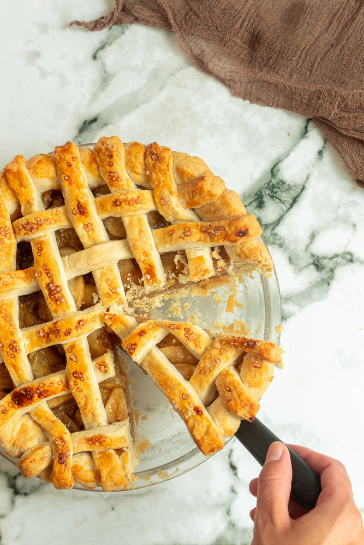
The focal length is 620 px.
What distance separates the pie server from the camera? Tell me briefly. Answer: Maybe 42.9cm.
